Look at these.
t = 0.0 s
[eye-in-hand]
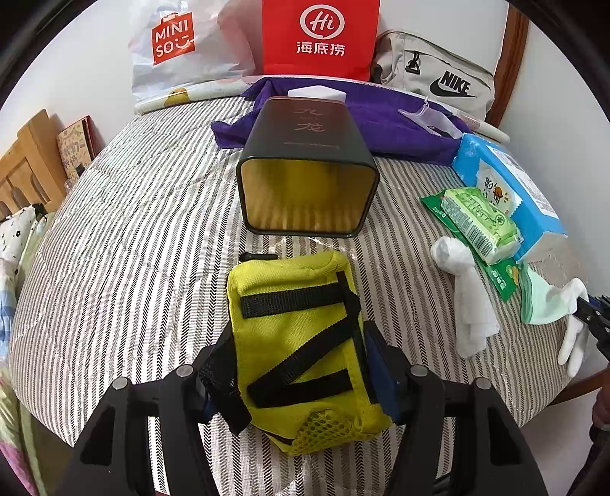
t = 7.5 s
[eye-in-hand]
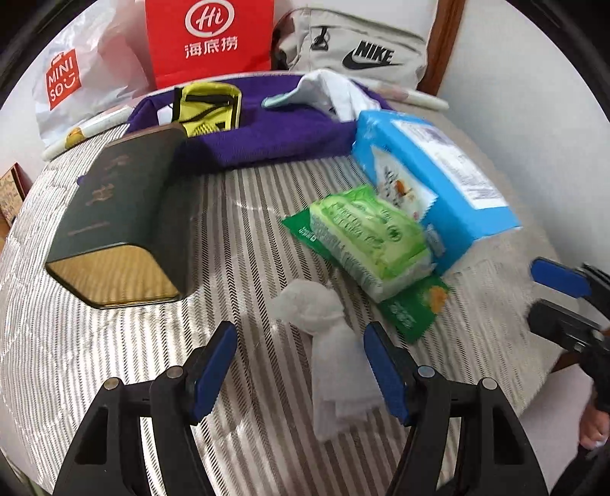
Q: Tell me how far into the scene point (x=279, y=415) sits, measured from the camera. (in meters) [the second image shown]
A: It's roughly 0.11 m from the lens.
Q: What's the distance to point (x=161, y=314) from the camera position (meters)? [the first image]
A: It's roughly 0.13 m from the lens.
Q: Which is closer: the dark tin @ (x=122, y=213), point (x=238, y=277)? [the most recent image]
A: The dark tin @ (x=122, y=213) is nearer the lens.
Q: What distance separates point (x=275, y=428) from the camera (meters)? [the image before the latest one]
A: 0.08 m.
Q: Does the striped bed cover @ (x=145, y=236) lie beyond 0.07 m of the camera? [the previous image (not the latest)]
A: Yes
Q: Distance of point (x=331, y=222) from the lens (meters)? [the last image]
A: It's roughly 0.14 m from the lens.
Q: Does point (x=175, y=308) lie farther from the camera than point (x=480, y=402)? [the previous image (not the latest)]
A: Yes
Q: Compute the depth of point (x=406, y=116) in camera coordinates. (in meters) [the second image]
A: Estimated at 0.18 m.
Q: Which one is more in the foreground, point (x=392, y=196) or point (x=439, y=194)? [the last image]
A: Looks like point (x=439, y=194).
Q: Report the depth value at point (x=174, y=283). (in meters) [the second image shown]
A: About 0.12 m.
